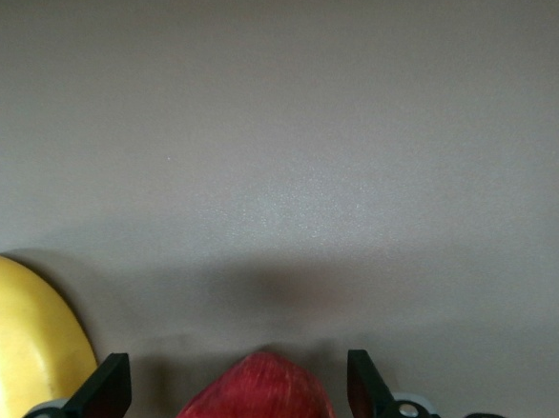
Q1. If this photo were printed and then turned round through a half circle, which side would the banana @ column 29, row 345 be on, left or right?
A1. right

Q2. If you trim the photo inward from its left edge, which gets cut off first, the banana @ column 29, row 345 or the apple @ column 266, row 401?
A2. the banana

